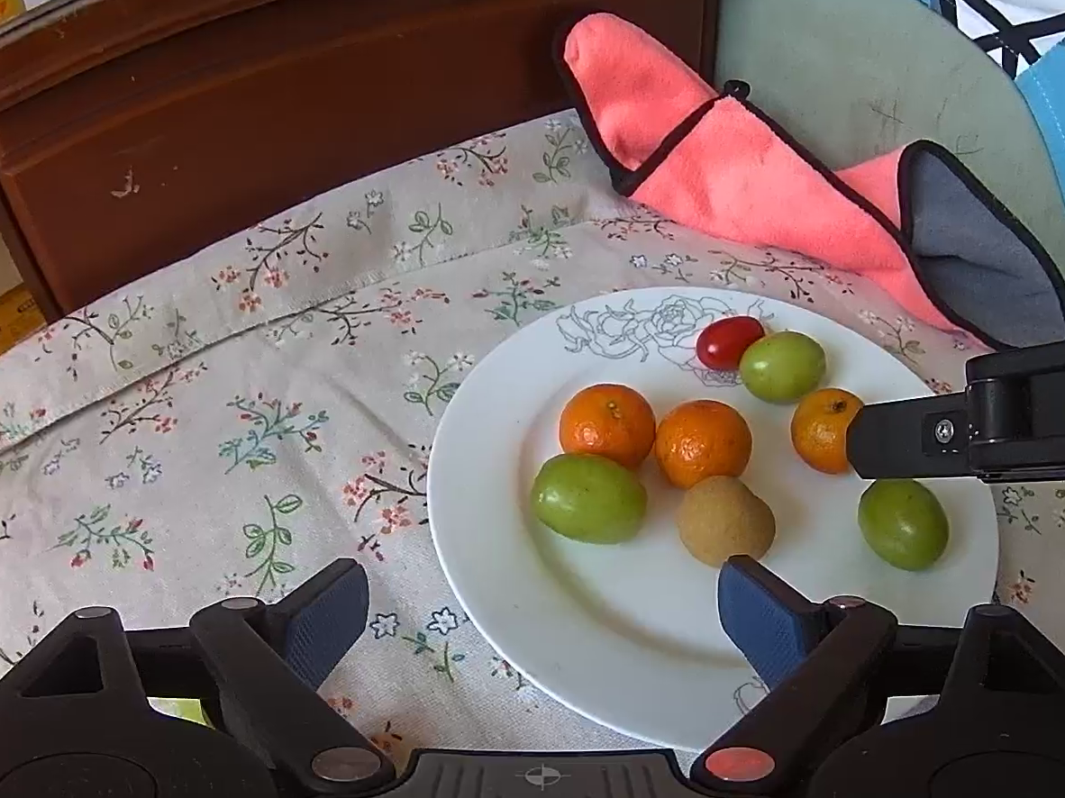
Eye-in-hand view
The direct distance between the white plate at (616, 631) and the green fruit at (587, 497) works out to 43 millimetres.
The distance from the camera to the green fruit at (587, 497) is 207 millimetres.
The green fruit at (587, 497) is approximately 36 millimetres in width.
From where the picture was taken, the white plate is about 193 millimetres away.
